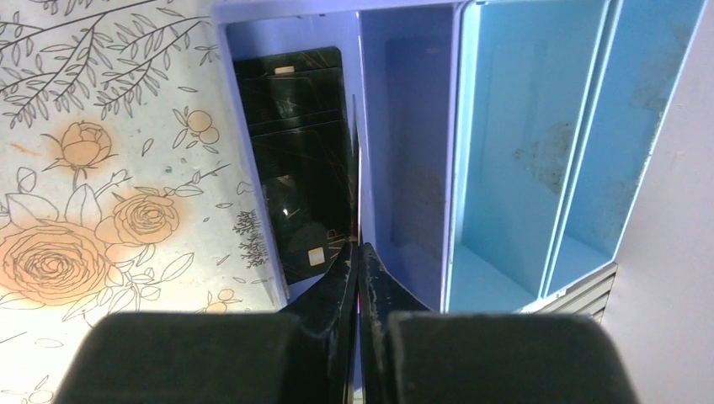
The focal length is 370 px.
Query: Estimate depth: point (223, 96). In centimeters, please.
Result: Roughly 16.2 cm.
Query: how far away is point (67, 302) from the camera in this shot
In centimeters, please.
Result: Roughly 16.8 cm.
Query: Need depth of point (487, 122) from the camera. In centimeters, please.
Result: Maybe 21.8 cm.
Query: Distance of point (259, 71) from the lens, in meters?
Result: Somewhere near 0.159 m.
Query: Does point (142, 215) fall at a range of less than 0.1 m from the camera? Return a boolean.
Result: False
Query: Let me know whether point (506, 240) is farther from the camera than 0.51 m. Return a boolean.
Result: False
